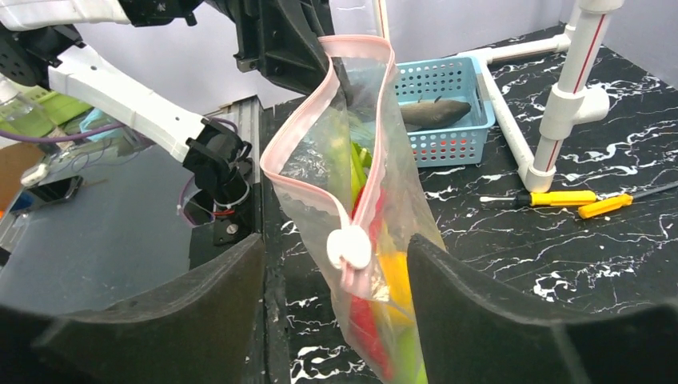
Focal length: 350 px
[request] How far is the fingertip position from the yellow-handled screwdriver @ column 564, row 198?
[reply] 447 millimetres
